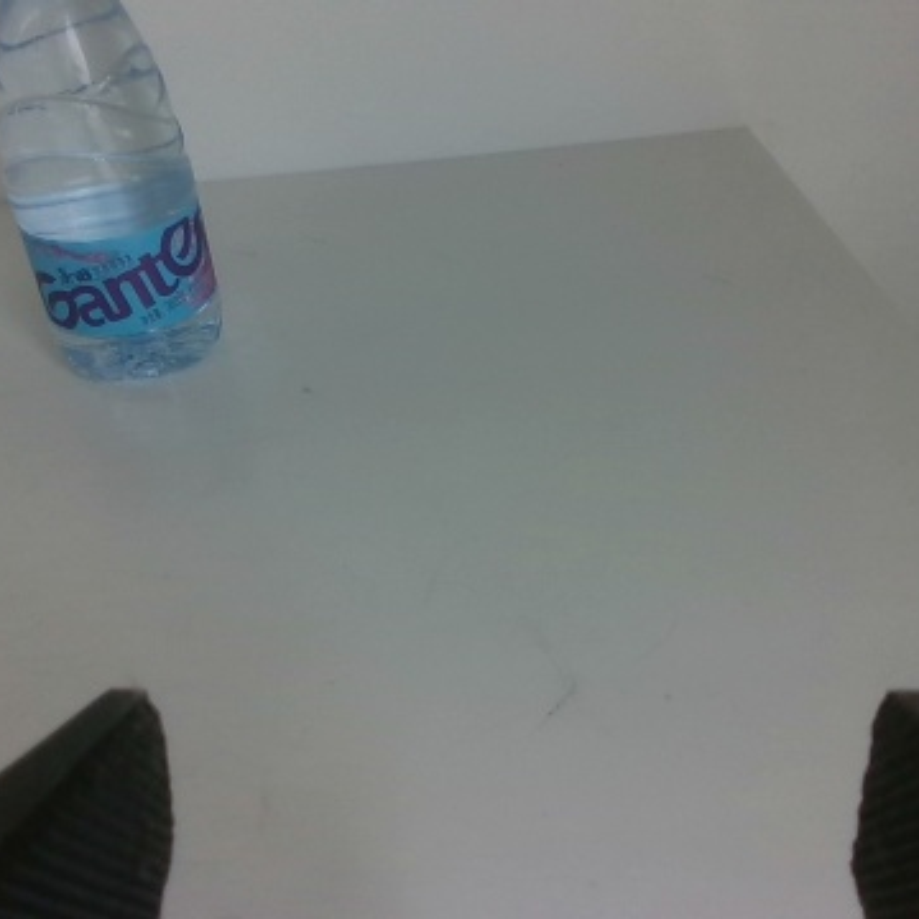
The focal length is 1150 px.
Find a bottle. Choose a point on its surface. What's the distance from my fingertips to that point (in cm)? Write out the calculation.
Where the fingertips would meet: pixel (510, 776), depth ≈ 11.9 cm
Bottle: pixel (90, 139), depth ≈ 40.6 cm
Ahead = object depth - fingertip depth = 40.6 - 11.9 = 28.7 cm
Right of the fingertips ≈ -13.0 cm
Down from the fingertips ≈ -14.7 cm
Distance = sqrt(ahead^2 + right^2 + down^2) = sqrt(28.7^2 + (-13.0)^2 + (-14.7)^2) = 34.8 cm
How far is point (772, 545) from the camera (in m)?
0.355
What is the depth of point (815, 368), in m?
0.440
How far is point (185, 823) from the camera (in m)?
0.280
